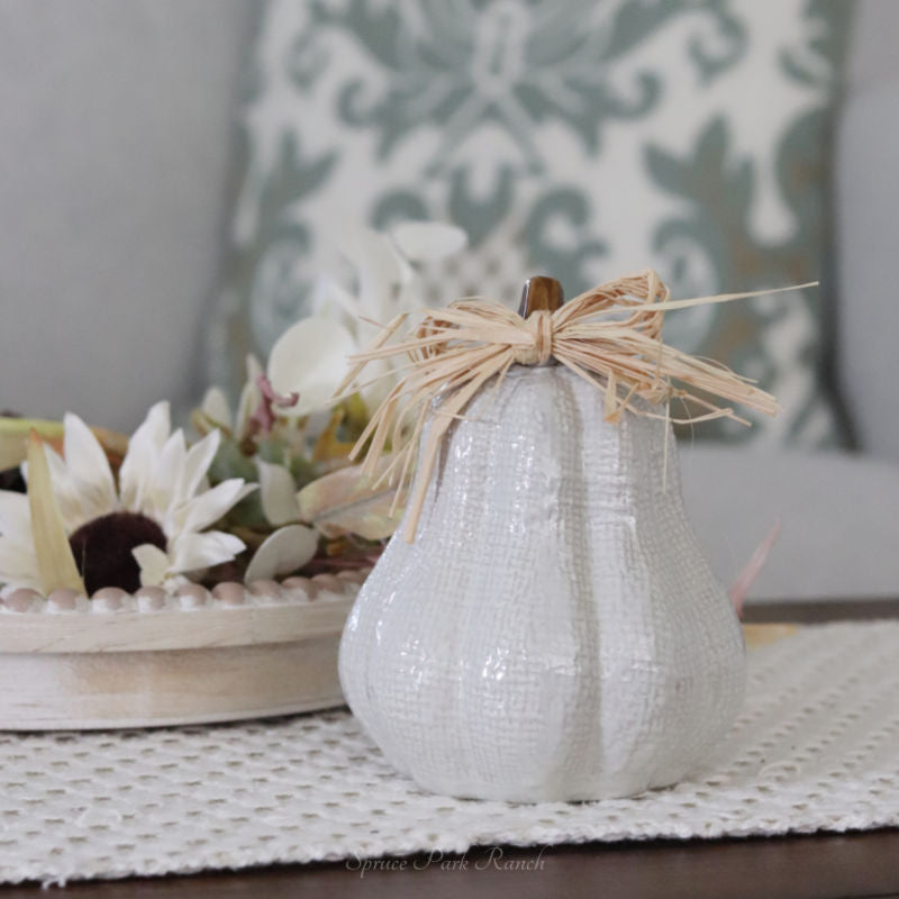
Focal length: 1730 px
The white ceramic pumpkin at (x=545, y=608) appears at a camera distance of 519mm.
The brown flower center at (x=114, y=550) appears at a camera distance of 624mm.
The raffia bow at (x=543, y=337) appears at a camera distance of 539mm.
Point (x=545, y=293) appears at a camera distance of 551mm.
